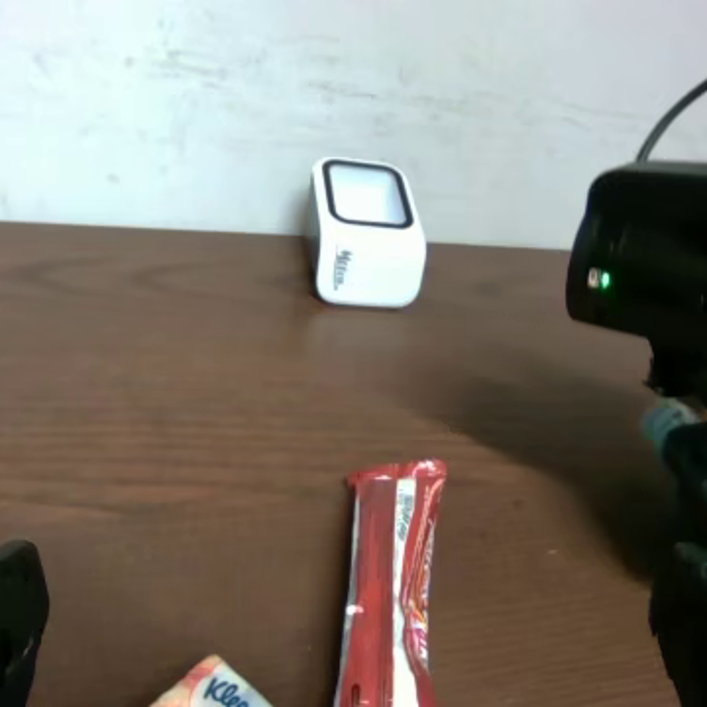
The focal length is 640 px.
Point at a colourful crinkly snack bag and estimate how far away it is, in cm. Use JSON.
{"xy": [411, 503], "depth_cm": 31.7}
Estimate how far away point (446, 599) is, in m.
0.303
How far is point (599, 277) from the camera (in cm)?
24.6
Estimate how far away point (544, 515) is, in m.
0.364
